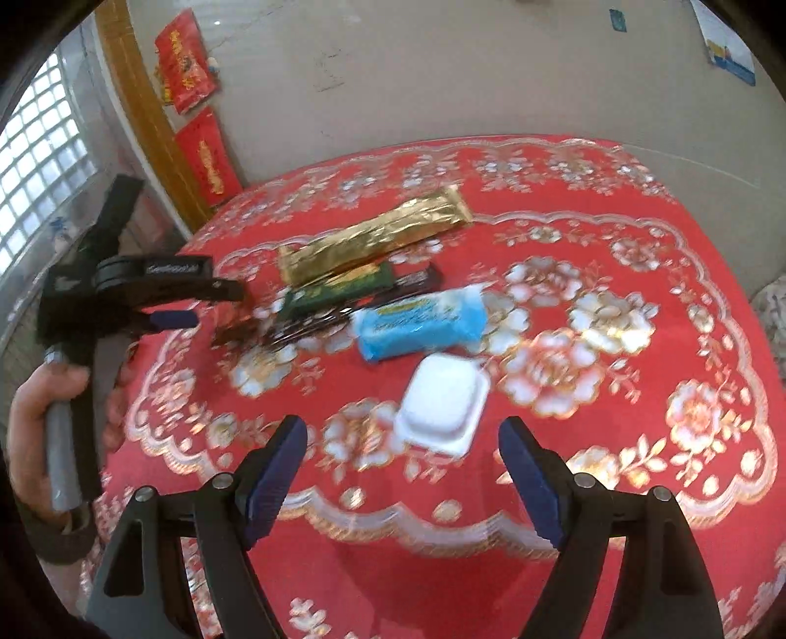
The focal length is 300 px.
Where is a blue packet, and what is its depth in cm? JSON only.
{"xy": [423, 322], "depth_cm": 17.4}
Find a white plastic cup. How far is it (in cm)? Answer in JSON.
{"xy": [445, 403], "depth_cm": 14.6}
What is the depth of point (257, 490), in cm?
6.8
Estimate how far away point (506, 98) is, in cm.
38.3
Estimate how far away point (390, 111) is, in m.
0.450
